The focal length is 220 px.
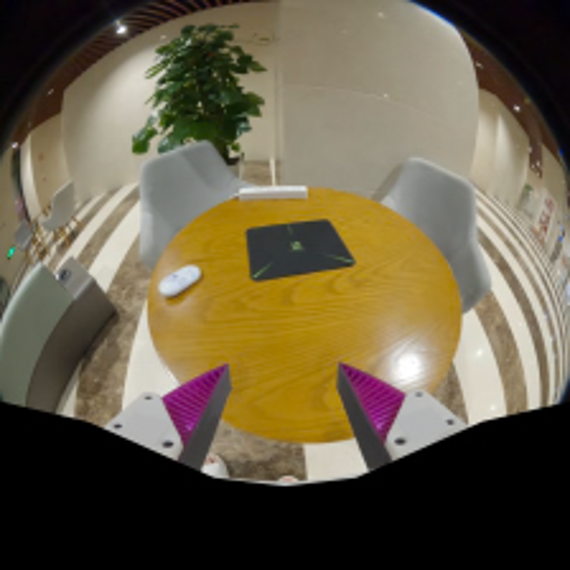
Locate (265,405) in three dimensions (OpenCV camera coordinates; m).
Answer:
(-0.030, 0.190, 0.310)

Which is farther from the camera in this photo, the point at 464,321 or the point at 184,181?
the point at 464,321

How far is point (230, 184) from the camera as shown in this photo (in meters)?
1.19

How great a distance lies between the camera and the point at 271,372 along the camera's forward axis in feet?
1.14

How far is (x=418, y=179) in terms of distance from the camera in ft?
3.19

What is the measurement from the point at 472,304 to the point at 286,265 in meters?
0.91

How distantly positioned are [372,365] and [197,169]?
51.25 inches

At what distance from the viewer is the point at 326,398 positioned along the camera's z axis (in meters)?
0.32

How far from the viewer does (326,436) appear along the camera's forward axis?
0.27 meters

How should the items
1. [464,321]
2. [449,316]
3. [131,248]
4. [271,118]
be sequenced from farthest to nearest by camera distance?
1. [271,118]
2. [131,248]
3. [464,321]
4. [449,316]

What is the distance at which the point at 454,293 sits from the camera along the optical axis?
45.2 centimetres

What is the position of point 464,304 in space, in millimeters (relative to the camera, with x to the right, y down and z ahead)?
(854, 95, 798)

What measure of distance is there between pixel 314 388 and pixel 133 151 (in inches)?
79.95

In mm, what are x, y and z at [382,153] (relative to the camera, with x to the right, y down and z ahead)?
(565, -755, 1037)

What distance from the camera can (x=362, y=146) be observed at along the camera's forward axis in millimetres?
1006

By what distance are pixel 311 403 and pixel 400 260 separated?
0.42 m

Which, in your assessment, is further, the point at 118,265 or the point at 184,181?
the point at 118,265

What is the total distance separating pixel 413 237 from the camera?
1.963 feet

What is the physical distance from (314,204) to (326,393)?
582 mm

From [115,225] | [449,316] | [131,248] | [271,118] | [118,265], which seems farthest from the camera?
[271,118]

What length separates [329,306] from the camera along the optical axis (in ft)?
1.44

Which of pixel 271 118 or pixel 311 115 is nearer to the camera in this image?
pixel 311 115

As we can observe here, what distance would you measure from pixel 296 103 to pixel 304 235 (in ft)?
2.57
